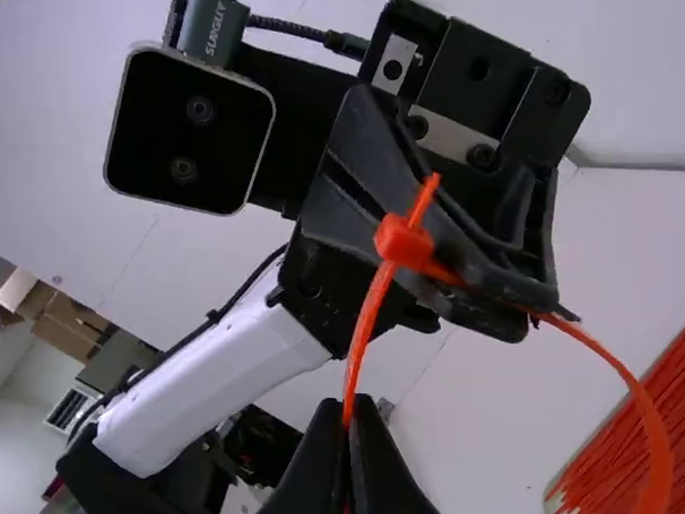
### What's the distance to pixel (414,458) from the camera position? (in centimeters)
About 78.1 centimeters

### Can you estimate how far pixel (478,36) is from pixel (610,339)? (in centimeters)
About 58.3 centimeters

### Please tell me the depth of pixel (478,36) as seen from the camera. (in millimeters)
About 129 millimeters

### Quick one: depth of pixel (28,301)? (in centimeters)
About 264.4 centimeters

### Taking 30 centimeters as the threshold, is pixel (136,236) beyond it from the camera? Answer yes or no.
Yes

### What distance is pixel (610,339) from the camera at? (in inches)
About 23.0 inches

